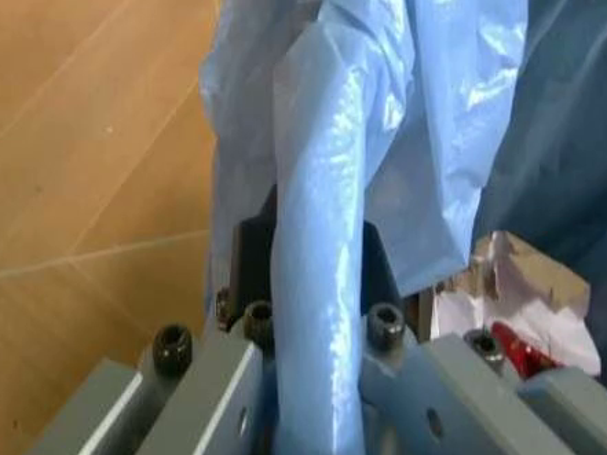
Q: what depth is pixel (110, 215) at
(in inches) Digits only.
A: 17.7
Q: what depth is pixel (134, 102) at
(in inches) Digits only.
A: 20.0
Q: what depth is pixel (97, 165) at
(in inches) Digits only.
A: 18.4
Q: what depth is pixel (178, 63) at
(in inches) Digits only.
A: 21.3
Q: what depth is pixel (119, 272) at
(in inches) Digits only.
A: 16.9
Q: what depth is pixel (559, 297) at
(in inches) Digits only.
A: 7.9
